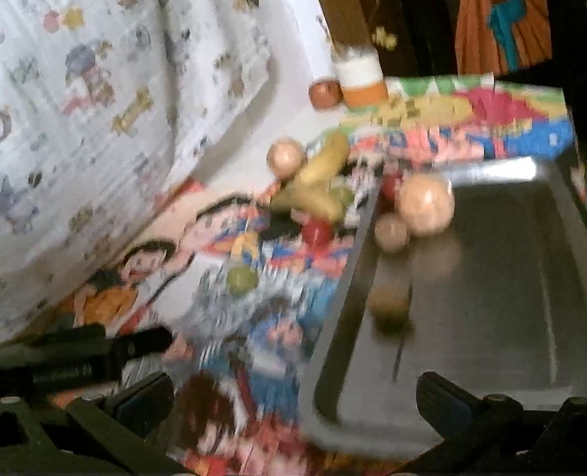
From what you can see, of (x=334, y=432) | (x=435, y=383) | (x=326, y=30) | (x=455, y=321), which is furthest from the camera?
(x=326, y=30)

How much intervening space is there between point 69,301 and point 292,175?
32.9cm

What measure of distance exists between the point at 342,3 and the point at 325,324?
62.0cm

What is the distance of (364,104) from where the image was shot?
2.093ft

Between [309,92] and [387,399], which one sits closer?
[387,399]

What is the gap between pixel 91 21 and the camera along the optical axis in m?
0.348

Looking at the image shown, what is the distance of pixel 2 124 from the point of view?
0.968 ft

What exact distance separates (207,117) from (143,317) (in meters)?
0.312

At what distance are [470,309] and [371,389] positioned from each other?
0.294 ft

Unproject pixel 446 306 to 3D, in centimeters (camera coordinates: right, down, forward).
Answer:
(10.9, 4.6, 24.9)

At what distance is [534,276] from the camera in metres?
0.235

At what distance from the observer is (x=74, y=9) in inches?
12.85

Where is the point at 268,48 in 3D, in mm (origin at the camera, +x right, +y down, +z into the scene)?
(-42, -330, 591)

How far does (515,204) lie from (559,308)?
12.9 centimetres

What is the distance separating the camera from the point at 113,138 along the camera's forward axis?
1.338 feet

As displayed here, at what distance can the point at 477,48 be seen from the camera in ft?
2.834

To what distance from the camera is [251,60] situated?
0.567 metres

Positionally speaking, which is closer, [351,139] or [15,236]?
[15,236]

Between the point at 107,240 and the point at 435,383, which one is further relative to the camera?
the point at 107,240

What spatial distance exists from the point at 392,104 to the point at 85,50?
0.494m

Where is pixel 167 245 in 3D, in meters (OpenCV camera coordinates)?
(-0.159, 0.007, 0.456)

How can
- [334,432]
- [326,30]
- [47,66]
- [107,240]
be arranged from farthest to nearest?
[326,30]
[107,240]
[47,66]
[334,432]

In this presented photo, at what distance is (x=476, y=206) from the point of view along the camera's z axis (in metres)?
0.323
